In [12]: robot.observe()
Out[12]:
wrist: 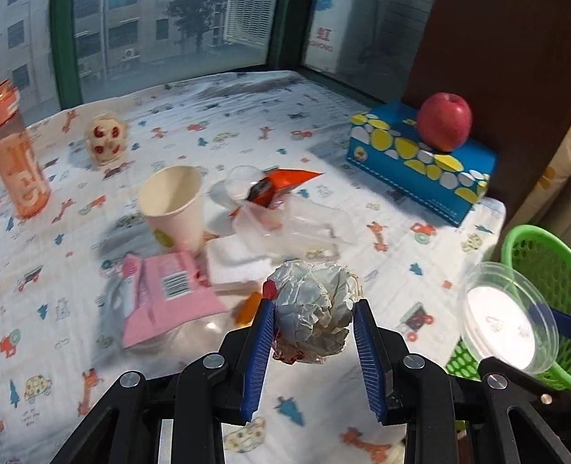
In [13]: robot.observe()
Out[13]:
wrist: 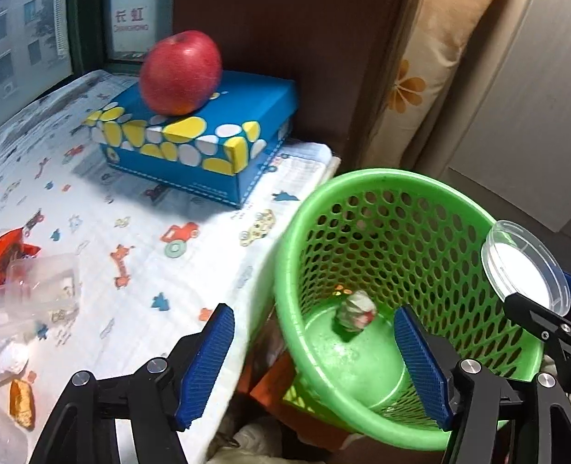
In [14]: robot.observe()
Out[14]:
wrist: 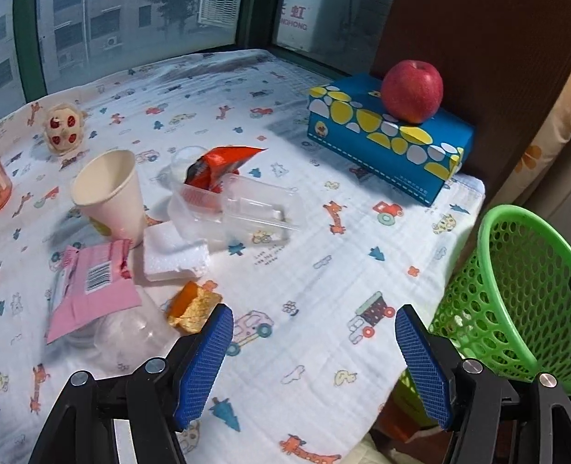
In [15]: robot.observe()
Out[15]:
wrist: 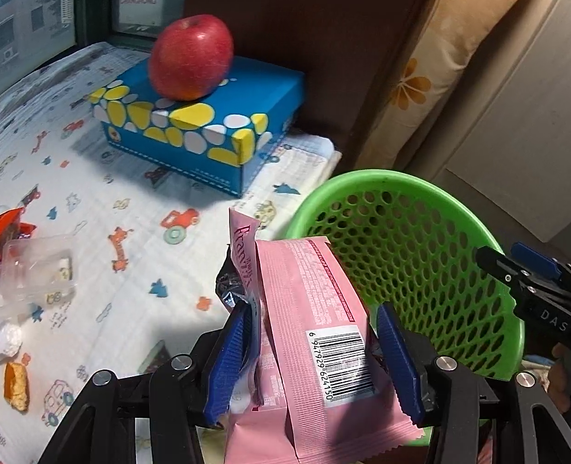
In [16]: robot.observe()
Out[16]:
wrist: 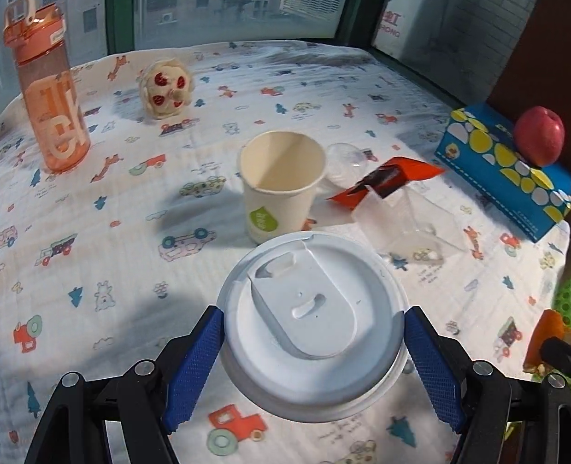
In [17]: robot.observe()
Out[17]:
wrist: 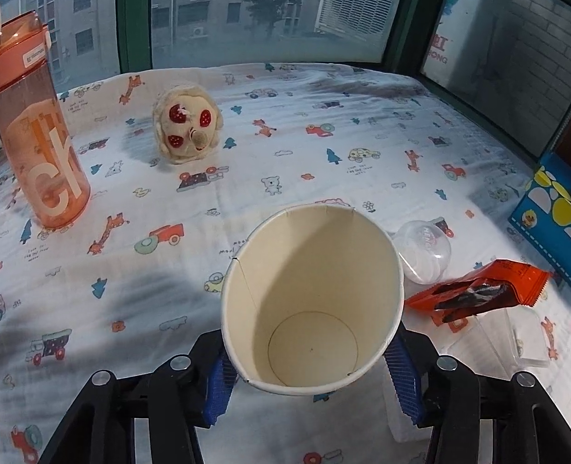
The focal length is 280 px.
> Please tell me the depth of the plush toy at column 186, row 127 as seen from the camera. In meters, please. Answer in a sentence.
The camera is separated from the plush toy at column 186, row 127 by 0.260 m.
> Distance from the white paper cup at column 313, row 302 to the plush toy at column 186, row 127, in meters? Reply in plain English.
Straight-line distance, the plush toy at column 186, row 127 to the white paper cup at column 313, row 302: 0.217 m.
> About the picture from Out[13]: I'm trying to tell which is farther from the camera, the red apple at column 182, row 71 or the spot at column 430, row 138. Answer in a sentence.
Measured from the camera, the farther of the red apple at column 182, row 71 and the spot at column 430, row 138 is the spot at column 430, row 138.
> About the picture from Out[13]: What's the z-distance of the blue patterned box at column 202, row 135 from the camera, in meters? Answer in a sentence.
The estimated depth of the blue patterned box at column 202, row 135 from the camera is 0.235 m.
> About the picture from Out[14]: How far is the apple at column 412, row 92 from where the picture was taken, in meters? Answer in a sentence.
In camera coordinates, the apple at column 412, row 92 has a depth of 0.285 m.
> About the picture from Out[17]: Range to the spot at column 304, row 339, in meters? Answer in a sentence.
By my estimate, the spot at column 304, row 339 is 0.135 m from the camera.
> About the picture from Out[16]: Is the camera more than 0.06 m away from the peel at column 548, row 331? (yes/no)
yes
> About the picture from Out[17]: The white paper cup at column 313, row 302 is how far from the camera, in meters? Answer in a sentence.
By my estimate, the white paper cup at column 313, row 302 is 0.140 m from the camera.
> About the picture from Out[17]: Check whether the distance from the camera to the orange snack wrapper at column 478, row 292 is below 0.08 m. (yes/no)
no
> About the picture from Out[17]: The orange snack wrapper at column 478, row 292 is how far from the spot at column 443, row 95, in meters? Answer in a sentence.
The Euclidean distance from the spot at column 443, row 95 to the orange snack wrapper at column 478, row 292 measures 0.627 m.
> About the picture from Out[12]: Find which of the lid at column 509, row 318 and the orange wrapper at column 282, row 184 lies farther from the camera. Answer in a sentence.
Of the lid at column 509, row 318 and the orange wrapper at column 282, row 184, the one sitting further away is the orange wrapper.
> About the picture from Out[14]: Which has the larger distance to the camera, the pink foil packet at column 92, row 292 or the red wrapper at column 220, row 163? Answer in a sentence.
Between the pink foil packet at column 92, row 292 and the red wrapper at column 220, row 163, the object deeper in the scene is the red wrapper.
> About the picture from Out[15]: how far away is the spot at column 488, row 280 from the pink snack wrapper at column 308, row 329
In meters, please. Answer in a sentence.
A straight line from the pink snack wrapper at column 308, row 329 to the spot at column 488, row 280 would be 0.279 m long.
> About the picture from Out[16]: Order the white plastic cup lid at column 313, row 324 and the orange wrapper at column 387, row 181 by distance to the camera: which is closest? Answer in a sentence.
Measured from the camera, the closer of the white plastic cup lid at column 313, row 324 and the orange wrapper at column 387, row 181 is the white plastic cup lid.
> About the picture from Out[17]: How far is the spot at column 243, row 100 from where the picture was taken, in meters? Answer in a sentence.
Measured from the camera, the spot at column 243, row 100 is 0.420 m away.
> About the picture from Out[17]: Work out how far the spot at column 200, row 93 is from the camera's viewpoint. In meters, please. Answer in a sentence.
The z-distance from the camera to the spot at column 200, row 93 is 0.264 m.
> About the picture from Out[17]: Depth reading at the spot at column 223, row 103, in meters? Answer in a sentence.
Measured from the camera, the spot at column 223, row 103 is 0.407 m away.
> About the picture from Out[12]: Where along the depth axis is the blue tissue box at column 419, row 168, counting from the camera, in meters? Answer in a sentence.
The blue tissue box at column 419, row 168 has a depth from the camera of 0.360 m.
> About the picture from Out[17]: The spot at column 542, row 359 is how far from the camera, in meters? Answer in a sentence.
Along the camera's viewing axis, the spot at column 542, row 359 is 0.167 m out.
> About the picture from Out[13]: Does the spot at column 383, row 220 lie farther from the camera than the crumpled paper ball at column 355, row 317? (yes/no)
no
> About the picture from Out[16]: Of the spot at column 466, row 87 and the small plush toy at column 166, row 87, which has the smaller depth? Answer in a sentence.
Of the spot at column 466, row 87 and the small plush toy at column 166, row 87, the shallower in depth is the small plush toy at column 166, row 87.
